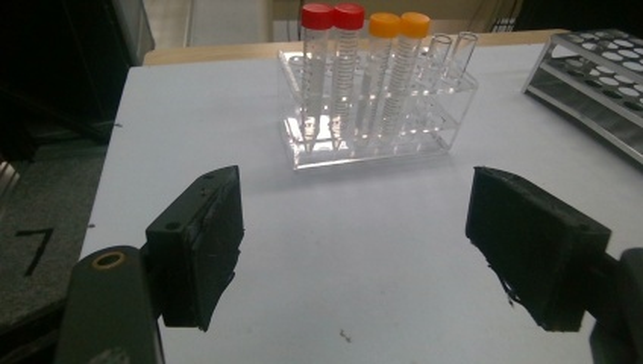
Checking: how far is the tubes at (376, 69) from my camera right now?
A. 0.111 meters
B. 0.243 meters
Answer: B
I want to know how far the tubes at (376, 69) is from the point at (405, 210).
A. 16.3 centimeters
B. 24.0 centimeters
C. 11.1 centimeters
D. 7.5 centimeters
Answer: C
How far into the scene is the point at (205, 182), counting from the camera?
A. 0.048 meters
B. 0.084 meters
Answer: B
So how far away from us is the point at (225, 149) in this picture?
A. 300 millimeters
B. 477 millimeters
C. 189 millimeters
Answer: A
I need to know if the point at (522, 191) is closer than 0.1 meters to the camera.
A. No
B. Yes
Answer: B
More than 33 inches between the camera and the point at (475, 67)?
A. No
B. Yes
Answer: A
